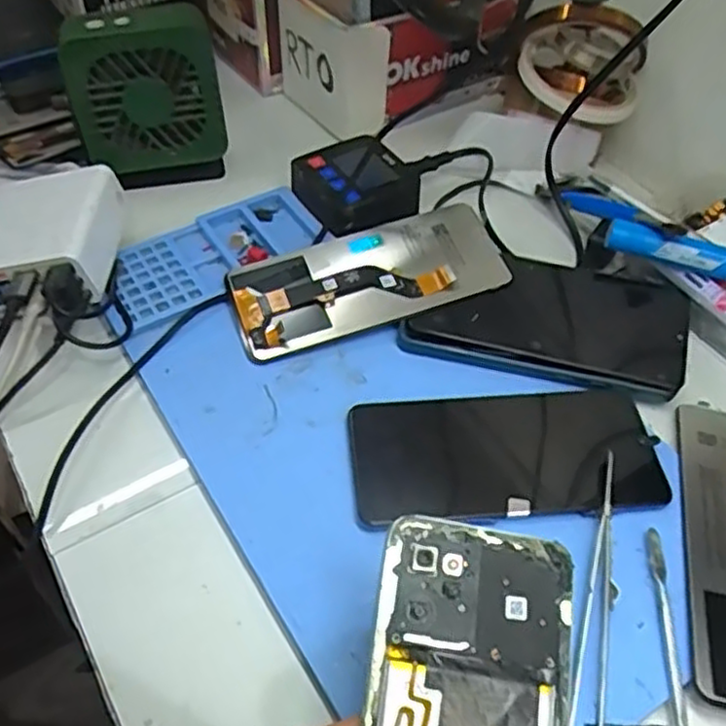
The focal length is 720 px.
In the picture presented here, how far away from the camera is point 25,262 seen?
1.288 feet

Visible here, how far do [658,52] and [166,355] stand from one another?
39.1cm

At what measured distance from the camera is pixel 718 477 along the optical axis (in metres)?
0.377

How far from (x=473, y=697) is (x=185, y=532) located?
0.159 metres

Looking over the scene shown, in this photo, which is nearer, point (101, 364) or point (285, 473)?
point (285, 473)

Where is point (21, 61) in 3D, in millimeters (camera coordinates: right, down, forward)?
(-272, -240, 576)

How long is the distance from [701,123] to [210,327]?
366mm

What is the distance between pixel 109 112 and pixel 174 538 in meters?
0.284

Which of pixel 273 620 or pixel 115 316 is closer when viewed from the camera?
pixel 273 620

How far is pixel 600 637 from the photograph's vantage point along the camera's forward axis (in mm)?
315

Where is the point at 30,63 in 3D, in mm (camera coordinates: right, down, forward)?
(-266, -240, 580)

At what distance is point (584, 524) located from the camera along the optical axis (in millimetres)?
355

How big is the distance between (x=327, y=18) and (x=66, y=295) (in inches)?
11.57

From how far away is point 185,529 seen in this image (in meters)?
0.352

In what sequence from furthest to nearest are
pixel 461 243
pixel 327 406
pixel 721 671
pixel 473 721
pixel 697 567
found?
pixel 461 243
pixel 327 406
pixel 697 567
pixel 721 671
pixel 473 721

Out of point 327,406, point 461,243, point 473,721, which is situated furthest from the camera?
point 461,243

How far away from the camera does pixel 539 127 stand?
529 mm

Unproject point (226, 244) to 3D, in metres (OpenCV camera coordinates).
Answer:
(-0.088, -0.076, 0.468)

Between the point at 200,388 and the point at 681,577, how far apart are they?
10.19 inches

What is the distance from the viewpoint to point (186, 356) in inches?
16.05

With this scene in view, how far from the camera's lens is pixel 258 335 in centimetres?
41.2

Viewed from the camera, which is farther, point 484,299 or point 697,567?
point 484,299

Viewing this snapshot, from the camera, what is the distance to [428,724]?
25.3cm
